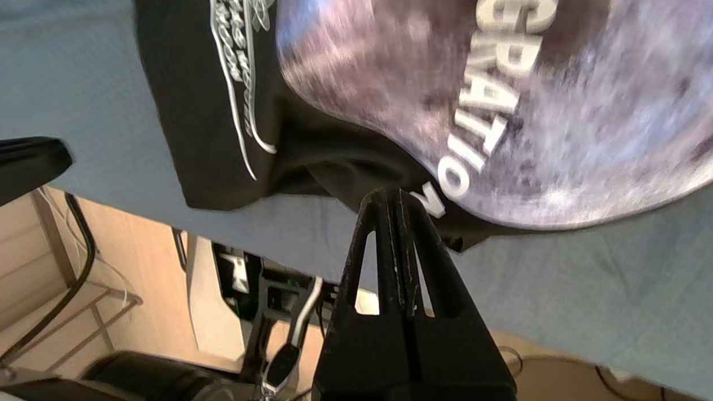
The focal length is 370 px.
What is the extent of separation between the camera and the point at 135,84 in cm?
26.3

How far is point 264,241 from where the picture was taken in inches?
12.31

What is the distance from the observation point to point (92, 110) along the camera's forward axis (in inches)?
11.53

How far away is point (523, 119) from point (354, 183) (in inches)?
3.27

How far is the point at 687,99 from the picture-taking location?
0.078 meters

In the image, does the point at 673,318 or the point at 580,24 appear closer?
the point at 580,24

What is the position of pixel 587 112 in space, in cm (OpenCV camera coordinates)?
(6.0, -2.3, 9.5)

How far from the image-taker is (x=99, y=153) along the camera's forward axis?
0.319 m

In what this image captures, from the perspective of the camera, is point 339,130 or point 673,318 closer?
point 339,130

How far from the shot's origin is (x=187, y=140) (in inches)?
8.14

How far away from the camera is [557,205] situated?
104 mm

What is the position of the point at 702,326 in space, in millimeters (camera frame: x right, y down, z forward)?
(207, 76, 216)

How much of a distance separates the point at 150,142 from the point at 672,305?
1.233 ft

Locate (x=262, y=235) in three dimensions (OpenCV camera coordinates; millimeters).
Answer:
(-79, 30, 310)

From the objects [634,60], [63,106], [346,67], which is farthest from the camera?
[63,106]

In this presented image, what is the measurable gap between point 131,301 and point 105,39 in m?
1.477

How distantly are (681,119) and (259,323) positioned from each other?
2.687ft

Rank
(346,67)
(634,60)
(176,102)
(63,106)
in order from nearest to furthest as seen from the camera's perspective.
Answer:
(634,60) → (346,67) → (176,102) → (63,106)

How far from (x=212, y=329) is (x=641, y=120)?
99.0cm

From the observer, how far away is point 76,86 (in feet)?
0.933

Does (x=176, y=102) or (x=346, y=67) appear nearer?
(x=346, y=67)

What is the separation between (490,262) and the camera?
24.7 cm

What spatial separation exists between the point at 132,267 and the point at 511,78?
61.06 inches
